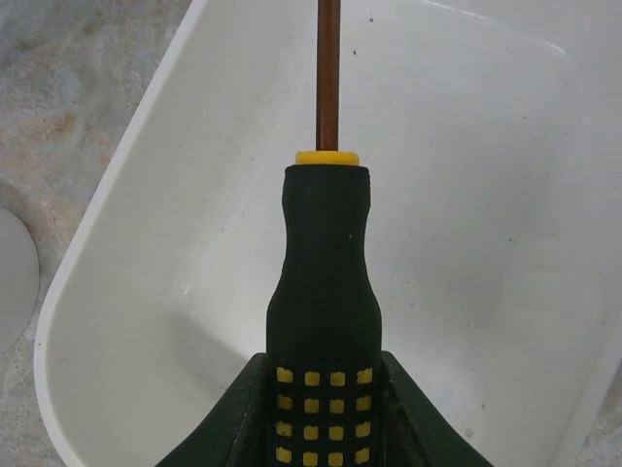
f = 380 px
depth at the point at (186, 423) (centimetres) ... 16.3
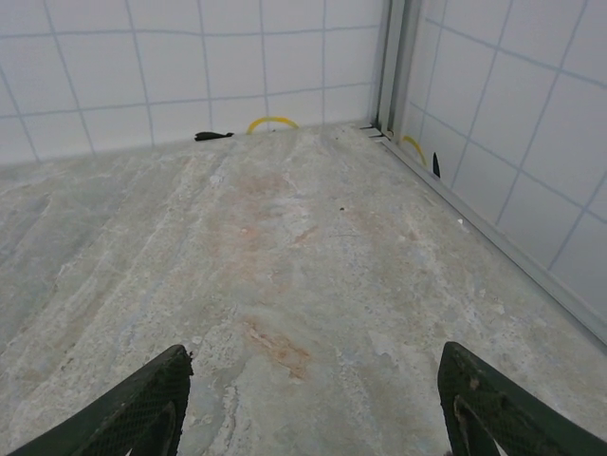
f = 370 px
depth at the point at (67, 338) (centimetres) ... 22.1
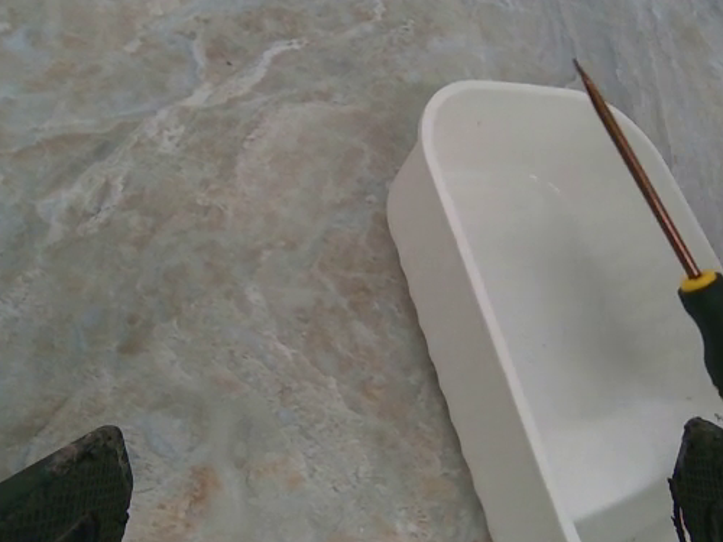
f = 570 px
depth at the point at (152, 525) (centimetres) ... 19.8
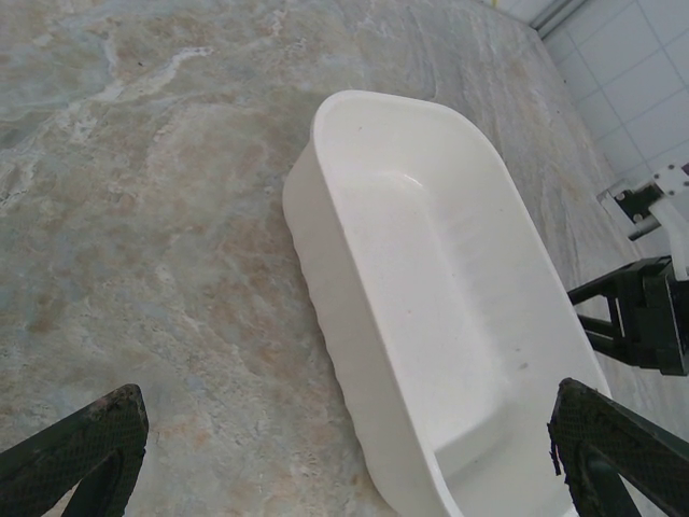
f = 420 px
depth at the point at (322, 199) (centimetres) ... 20.3
